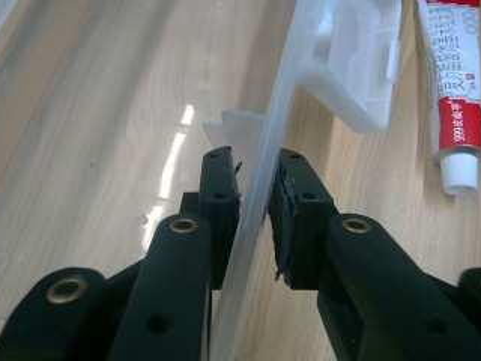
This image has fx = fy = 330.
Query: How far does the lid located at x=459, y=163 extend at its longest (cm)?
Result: Roughly 2.0cm at its longest.
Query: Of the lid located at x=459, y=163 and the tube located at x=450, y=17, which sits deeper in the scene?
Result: Looks like the tube.
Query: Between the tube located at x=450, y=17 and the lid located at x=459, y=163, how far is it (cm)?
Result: They're about 9.3cm apart.
